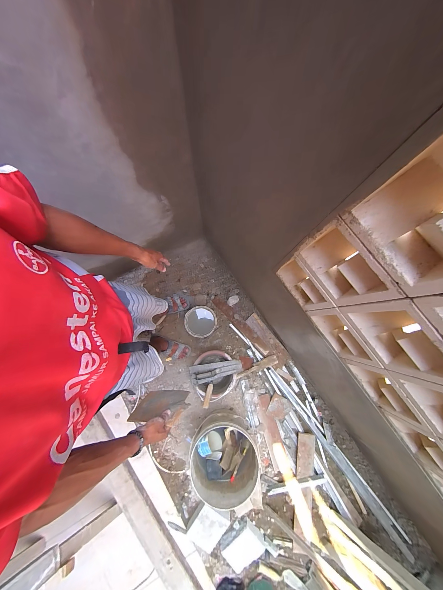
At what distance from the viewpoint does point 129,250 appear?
528mm

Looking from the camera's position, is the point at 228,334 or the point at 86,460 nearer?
the point at 86,460

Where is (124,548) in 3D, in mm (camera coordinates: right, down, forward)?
(-527, 1372, 1060)

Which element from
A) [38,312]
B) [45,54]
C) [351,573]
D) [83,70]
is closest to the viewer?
[38,312]

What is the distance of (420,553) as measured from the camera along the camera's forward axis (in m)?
1.033

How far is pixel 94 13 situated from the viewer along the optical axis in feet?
1.151

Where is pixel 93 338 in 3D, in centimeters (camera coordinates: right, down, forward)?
(-19.4, 6.6, 29.7)

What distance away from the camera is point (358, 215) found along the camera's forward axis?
0.328m

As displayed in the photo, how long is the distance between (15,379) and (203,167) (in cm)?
74.6

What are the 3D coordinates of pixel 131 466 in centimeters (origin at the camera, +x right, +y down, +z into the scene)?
(-49.6, 94.1, 107.5)

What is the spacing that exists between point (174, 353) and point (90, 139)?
3.380ft

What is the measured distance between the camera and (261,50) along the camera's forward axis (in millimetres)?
343

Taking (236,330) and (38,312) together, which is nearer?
(38,312)

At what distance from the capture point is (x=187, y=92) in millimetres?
462

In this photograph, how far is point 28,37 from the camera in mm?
343

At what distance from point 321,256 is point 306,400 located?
104.4 centimetres

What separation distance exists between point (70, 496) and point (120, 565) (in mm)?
1343

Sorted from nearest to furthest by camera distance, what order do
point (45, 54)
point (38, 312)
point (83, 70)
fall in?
point (38, 312), point (45, 54), point (83, 70)

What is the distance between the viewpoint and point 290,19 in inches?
11.36

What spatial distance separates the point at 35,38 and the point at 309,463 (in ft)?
5.842

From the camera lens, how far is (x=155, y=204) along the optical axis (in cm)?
86.8

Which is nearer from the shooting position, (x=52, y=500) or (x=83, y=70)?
(x=52, y=500)

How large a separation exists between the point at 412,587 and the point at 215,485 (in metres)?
0.783
